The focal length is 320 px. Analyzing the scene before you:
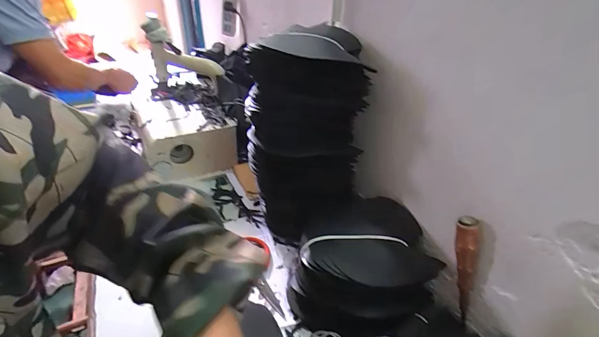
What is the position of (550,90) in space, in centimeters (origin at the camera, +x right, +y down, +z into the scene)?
(36.3, -11.2, 45.8)

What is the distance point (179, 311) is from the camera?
0.245 m

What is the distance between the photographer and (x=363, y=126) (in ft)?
1.873

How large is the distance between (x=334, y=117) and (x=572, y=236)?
353mm

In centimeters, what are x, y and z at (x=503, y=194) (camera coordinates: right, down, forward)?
(36.8, 4.8, 57.2)

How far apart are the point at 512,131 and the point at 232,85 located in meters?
0.653

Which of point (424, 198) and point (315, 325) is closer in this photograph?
point (315, 325)

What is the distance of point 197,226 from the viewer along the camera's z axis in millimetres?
273

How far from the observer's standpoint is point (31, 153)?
0.226 meters

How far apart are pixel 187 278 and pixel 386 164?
0.473 metres

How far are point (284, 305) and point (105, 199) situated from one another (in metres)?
0.376

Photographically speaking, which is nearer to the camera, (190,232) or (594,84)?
(190,232)

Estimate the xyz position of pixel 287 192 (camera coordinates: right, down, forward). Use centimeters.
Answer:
(-2.5, 4.9, 63.5)

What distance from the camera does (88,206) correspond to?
28.4 cm

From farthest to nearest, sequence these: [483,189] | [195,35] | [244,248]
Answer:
[195,35], [483,189], [244,248]

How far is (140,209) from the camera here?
282 mm

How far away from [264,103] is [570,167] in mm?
522

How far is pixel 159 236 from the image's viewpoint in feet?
0.850

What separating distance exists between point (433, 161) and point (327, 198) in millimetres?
209

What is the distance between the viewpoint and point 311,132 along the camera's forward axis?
577 mm

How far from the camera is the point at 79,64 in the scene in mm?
881

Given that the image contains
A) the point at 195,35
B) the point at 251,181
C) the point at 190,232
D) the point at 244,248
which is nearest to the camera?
the point at 190,232
